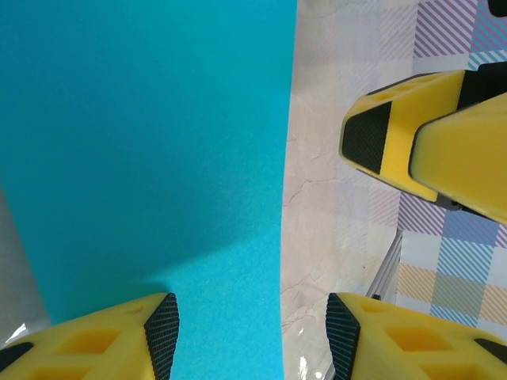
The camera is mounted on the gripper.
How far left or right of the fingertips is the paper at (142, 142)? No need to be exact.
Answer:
38 millimetres left, roughly.
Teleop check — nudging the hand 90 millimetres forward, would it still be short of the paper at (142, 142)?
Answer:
No
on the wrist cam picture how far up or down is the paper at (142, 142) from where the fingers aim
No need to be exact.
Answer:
39 millimetres up in the tool frame.
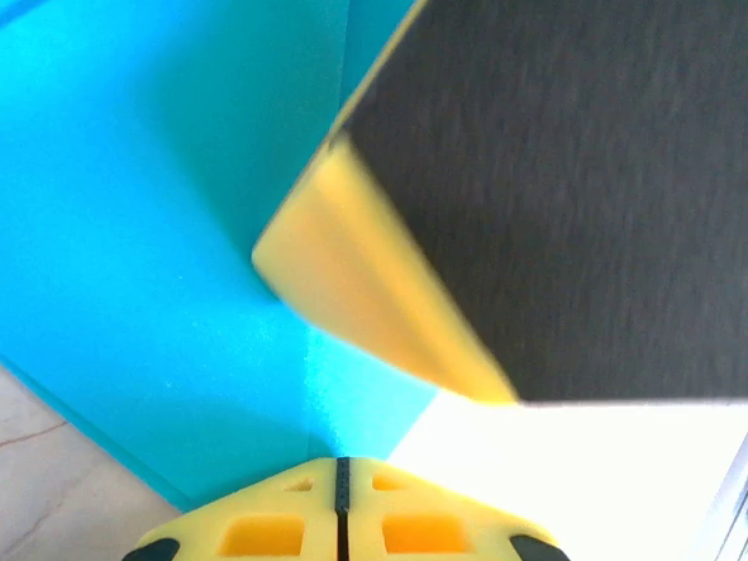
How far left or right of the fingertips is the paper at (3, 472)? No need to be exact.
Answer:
43 millimetres left, roughly.
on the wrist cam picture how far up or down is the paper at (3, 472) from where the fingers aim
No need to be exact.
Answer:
25 millimetres up in the tool frame.
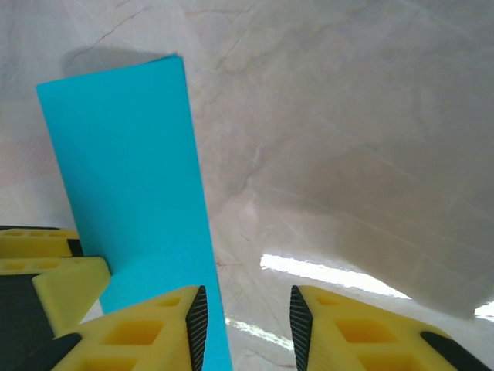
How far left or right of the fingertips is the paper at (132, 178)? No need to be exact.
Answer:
57 millimetres left, roughly.
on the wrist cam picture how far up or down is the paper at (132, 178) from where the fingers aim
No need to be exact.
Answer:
10 millimetres up in the tool frame.
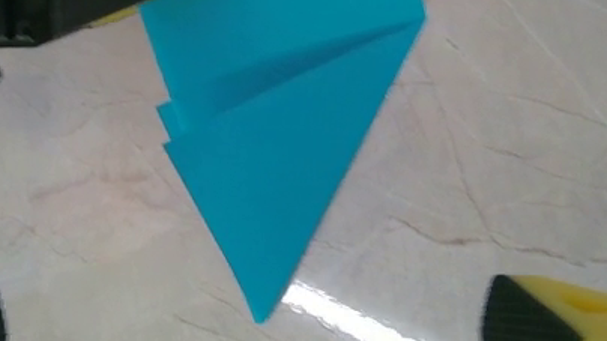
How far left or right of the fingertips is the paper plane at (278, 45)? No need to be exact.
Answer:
14 millimetres right, roughly.
